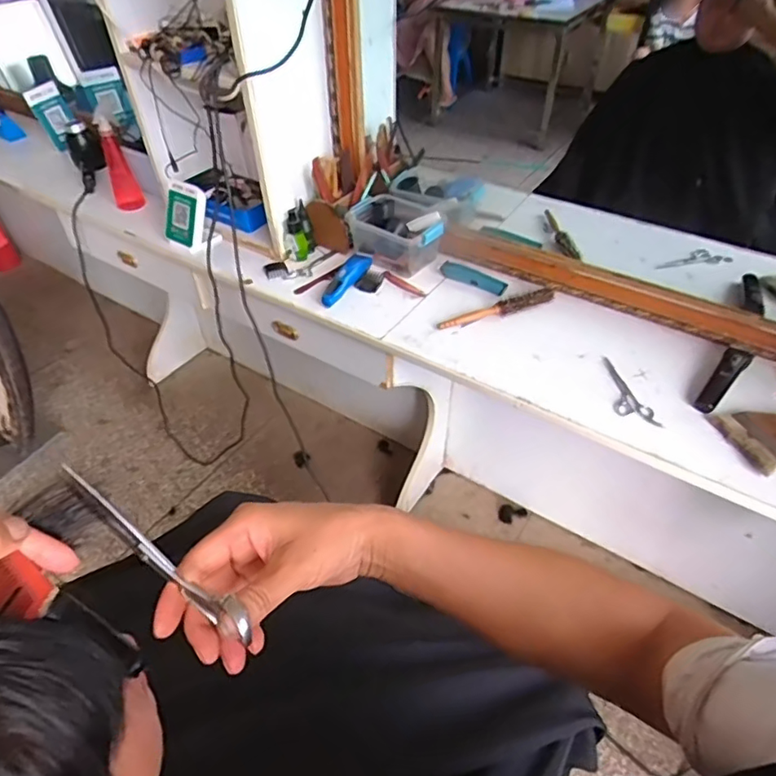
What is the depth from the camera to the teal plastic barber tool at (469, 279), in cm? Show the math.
Opposite edges: (440, 266), (506, 289)
True size parallel to the image plane ≈ 14.7 cm
Size in pixels = sqrt((506 - 440)^2 + (289 - 266)^2) = 70 px
Focal length ≈ 550 px
Distance from the camera = focal length * true size / size in pixels = 550 * 14.7 / 70 = 115.5 cm
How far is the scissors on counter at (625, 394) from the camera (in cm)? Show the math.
Opposite edges: (601, 358), (661, 427)
True size parallel to the image plane ≈ 15.7 cm
Size in pixels = sqrt((661 - 601)^2 + (427 - 358)^2) = 91 px
Distance from the camera = focal length * true size / size in pixels = 550 * 15.7 / 91 = 94.9 cm
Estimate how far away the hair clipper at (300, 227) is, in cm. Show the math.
Opposite edges: (292, 208), (307, 258)
True size parallel to the image plane ≈ 11.6 cm
Size in pixels = sqrt((307 - 292)^2 + (258 - 208)^2) = 52 px
Distance from the camera = focal length * true size / size in pixels = 550 * 11.6 / 52 = 122.7 cm
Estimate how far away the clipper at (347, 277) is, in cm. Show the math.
Opposite edges: (368, 255), (321, 303)
True size parallel to the image plane ≈ 14.0 cm
Size in pixels = sqrt((368 - 321)^2 + (303 - 255)^2) = 67 px
Distance from the camera = focal length * true size / size in pixels = 550 * 14.0 / 67 = 114.9 cm
